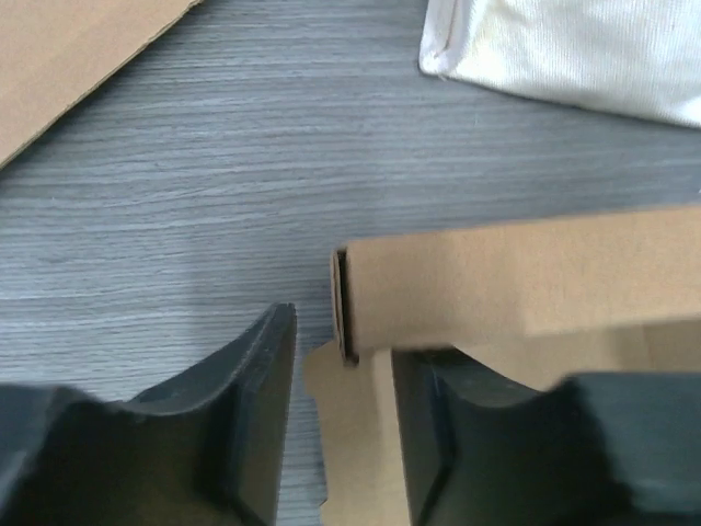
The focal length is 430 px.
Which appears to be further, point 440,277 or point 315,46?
point 315,46

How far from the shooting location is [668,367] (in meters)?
0.17

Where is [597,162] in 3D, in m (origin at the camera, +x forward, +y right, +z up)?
(0.185, 0.107, 0.044)

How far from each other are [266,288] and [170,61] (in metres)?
0.10

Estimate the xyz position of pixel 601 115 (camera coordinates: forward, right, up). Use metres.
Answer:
(0.187, 0.110, 0.066)

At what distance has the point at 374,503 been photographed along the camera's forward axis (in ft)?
0.53

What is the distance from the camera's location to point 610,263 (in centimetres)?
9.1

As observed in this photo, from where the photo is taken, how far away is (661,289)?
0.09 meters

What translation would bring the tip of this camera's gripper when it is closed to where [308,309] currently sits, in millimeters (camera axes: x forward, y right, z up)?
(22, -14, 1)

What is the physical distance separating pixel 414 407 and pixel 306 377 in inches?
3.10

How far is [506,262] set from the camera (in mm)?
90

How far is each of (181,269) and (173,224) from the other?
0.02m

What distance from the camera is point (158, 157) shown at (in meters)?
0.17

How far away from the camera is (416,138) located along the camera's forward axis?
181mm

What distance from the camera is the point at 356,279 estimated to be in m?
0.09

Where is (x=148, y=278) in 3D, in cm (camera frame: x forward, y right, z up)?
(16.9, -8.0, -0.5)

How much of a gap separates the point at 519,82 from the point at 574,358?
11.5cm

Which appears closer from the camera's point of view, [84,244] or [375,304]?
[375,304]

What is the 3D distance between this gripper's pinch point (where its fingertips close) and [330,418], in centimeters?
4.2

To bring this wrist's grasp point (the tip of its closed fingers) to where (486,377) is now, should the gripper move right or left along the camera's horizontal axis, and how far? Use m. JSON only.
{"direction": "right", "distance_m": 0.030}

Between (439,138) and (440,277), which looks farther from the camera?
(439,138)

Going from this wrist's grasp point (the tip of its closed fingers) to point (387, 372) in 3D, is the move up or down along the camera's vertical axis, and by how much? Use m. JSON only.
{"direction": "down", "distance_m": 0.023}

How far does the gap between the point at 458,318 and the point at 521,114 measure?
0.13 m

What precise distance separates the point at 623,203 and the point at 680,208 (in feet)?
0.33

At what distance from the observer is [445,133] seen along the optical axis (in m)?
0.18
